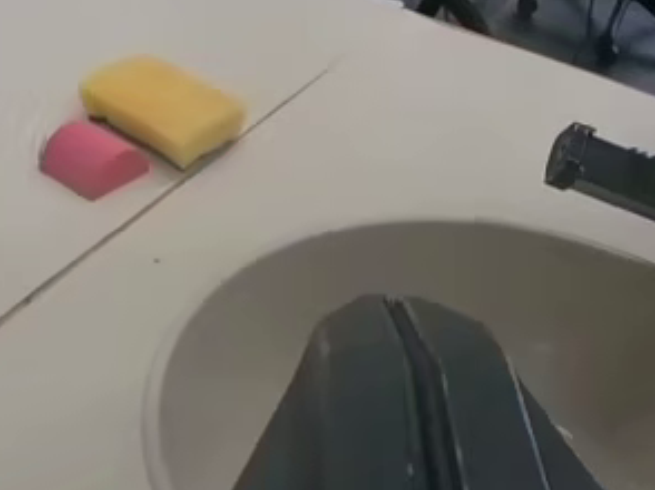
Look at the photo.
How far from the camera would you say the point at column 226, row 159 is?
55.1 centimetres
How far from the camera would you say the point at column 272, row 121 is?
59.3 centimetres
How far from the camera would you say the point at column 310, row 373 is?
7.4 centimetres
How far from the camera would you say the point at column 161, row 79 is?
56.2 centimetres
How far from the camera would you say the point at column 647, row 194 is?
20.4 centimetres
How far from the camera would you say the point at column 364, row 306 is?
8.5 centimetres
